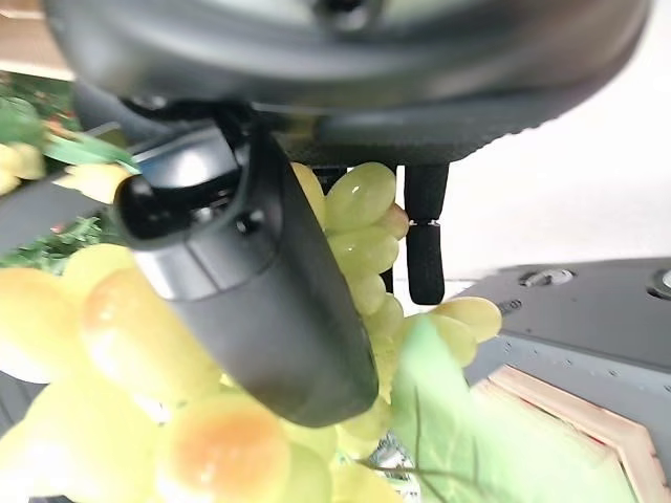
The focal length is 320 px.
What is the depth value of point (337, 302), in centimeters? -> 7.1 centimeters
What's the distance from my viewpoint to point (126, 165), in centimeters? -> 20.1 centimeters
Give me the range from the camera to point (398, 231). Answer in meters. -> 0.128 meters
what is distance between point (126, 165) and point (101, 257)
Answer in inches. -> 5.7 inches
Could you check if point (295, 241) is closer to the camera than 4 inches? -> yep
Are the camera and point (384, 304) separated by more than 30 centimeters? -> nope
